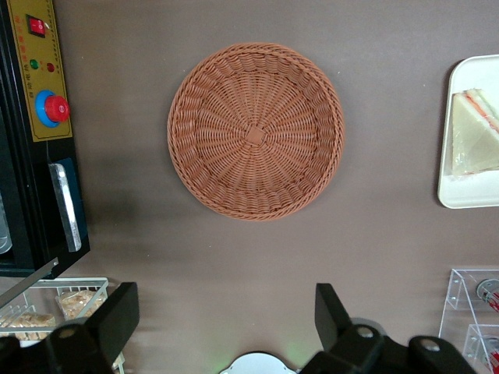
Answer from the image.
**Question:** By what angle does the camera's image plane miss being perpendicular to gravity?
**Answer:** 17 degrees.

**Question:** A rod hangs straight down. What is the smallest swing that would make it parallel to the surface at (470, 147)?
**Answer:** 85 degrees.

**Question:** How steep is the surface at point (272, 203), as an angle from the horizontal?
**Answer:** 48 degrees.

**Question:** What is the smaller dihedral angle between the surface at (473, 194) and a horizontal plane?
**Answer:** 1 degree.

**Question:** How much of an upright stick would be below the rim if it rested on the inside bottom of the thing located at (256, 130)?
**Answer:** 44 mm.

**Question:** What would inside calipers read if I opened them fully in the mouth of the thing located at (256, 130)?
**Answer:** 269 mm.

